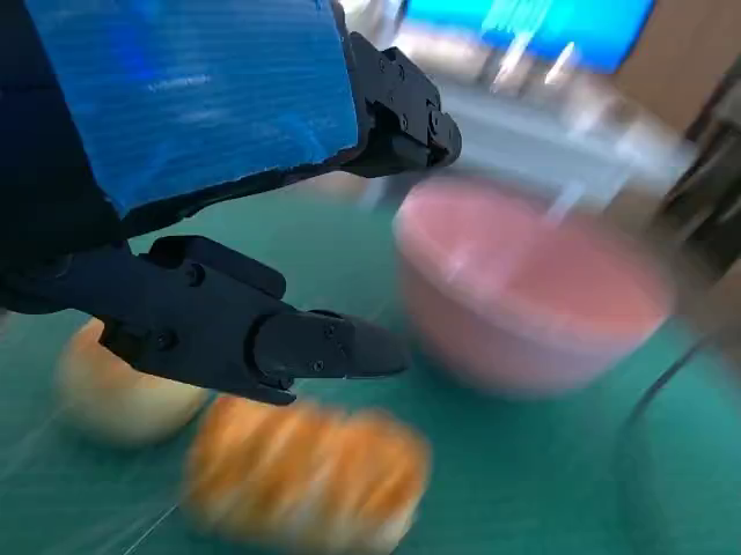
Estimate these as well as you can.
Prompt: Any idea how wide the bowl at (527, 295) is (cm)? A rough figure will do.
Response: Around 15 centimeters

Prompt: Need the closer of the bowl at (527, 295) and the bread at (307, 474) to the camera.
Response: The bread

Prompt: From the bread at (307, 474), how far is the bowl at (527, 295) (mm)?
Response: Around 277 millimeters

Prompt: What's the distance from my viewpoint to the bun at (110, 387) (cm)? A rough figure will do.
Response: Around 21 centimeters

